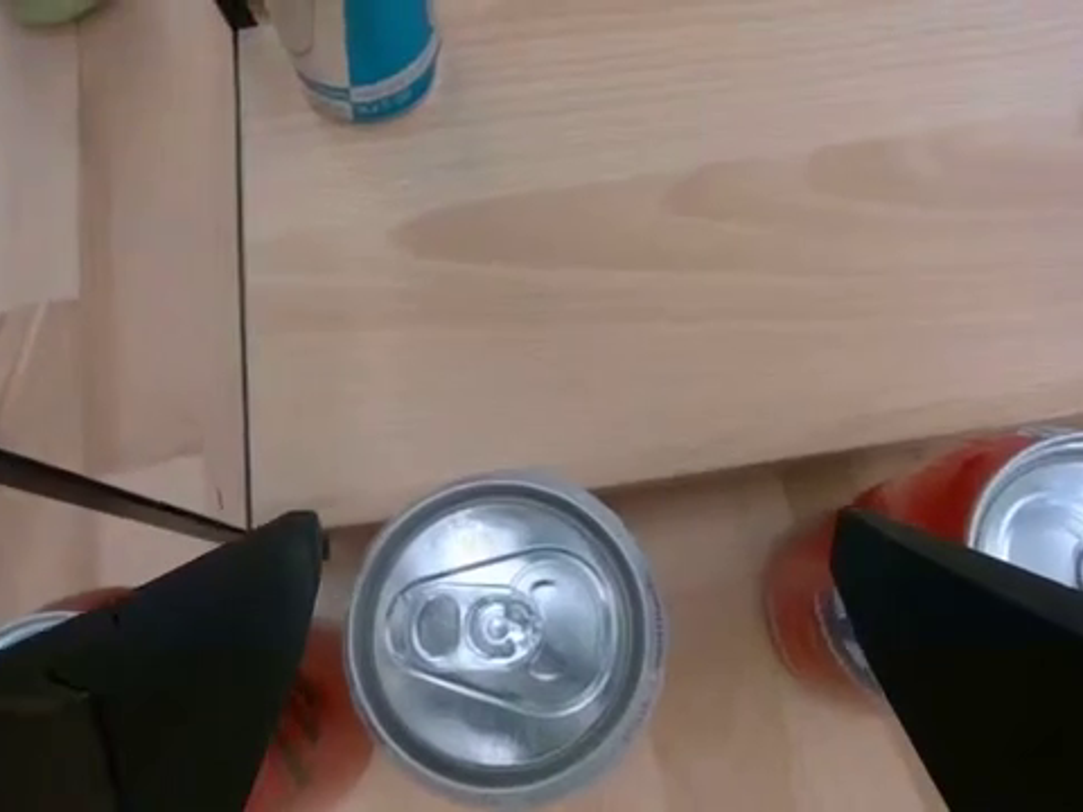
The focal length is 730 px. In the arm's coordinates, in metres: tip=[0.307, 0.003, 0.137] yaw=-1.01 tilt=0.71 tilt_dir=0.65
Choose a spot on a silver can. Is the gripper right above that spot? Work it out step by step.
Silver can: pixel (502, 632)
Going straight down, the gripper lands at: (583, 562)
Offset right in the picture: about -0.015 m
Offset up in the picture: about -0.013 m
Picture right, in the arm's axes = (cos(yaw), sin(yaw)) = (cos(-1.01), sin(-1.01)) = (0.532, -0.847)
Picture up, in the arm's axes = (-sin(yaw), cos(yaw)) = (0.847, 0.532)
Move = offset right * picture right + offset up * picture up = -0.015 * (0.532, -0.847) + (-0.013) * (0.847, 0.532) = (-0.019, 0.006) m
New position = tip + move = (0.307, 0.003) + (-0.019, 0.006) = (0.288, 0.009) m
Length of the move = sqrt((-0.019)^2 + 0.006^2) = 0.01992 m
Lined up (within 0.02 m)? 0.01992 < 0.02, so yes
